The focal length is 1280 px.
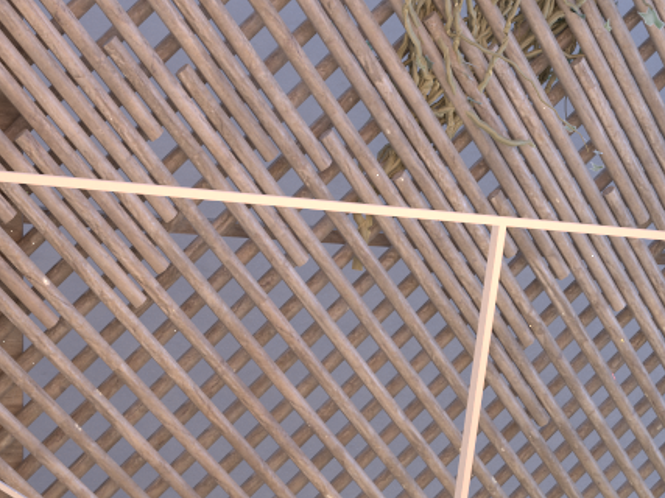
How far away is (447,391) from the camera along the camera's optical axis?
458 centimetres

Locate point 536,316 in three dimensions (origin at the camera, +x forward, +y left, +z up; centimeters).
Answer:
(309, -48, -16)

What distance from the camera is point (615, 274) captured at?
316 centimetres

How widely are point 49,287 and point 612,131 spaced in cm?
132

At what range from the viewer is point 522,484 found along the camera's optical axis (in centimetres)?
316

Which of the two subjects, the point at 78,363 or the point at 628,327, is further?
the point at 628,327

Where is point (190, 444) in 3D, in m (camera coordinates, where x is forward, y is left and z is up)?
(2.77, 0.30, -0.41)

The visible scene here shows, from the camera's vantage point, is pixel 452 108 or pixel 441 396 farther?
pixel 441 396

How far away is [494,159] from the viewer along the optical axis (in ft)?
9.78

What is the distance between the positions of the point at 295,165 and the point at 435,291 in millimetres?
428

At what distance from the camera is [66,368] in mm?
2640

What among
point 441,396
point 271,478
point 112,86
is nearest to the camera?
point 112,86

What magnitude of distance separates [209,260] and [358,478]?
4.79 feet

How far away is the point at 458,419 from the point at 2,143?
2.44 m

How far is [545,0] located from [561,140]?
0.28 metres

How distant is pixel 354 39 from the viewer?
2811mm

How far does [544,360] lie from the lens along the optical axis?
3188 millimetres

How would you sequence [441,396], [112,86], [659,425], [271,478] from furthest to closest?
[441,396], [659,425], [271,478], [112,86]

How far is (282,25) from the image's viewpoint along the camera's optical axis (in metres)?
2.75

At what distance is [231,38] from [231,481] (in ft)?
2.88

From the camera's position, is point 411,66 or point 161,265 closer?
point 161,265

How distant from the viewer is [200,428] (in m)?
4.32

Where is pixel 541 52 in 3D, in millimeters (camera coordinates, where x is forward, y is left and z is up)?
(3025, -453, 397)
